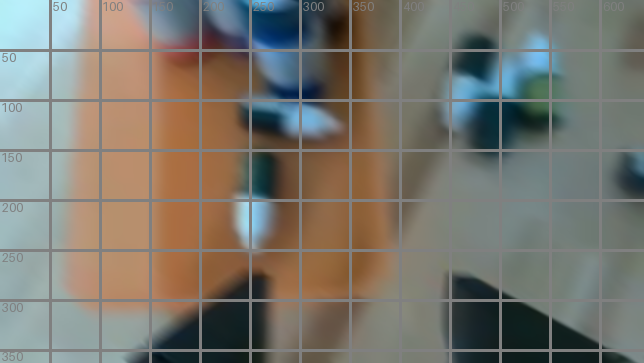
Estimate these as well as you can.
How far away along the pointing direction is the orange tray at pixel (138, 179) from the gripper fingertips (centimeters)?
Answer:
20.5
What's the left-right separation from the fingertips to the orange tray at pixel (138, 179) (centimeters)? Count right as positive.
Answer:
-10.2
